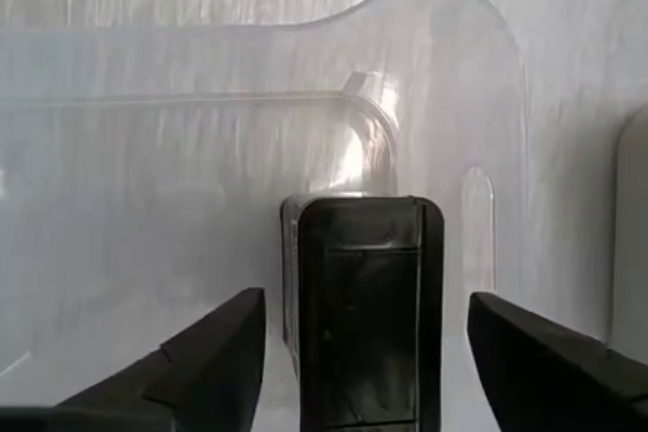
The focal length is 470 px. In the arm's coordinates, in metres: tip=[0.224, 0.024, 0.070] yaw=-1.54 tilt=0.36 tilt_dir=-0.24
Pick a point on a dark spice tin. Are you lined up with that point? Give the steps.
Dark spice tin: pixel (367, 326)
Spot straight below the gripper: (368, 308)
Offset right in the image ≈ -0.003 m
Offset up in the image ≈ -0.001 m
Image right, in the arm's axes = (cos(yaw), sin(yaw)) = (cos(-1.54), sin(-1.54)) = (0.031, -1.000)
Image up, in the arm's axes = (-sin(yaw), cos(yaw)) = (1.000, 0.031)
Move = offset right × image right + offset up × image up = -0.003 × (0.031, -1.000) + (-0.001) × (1.000, 0.031) = (-0.001, 0.003) m
Target = tip + move = (0.224, 0.024) + (-0.001, 0.003) = (0.223, 0.027) m
Length of the move = √((-0.001)² + 0.003²) = 0.003 m
Lined up (within 0.02 m)? 0.003 < 0.02, so yes
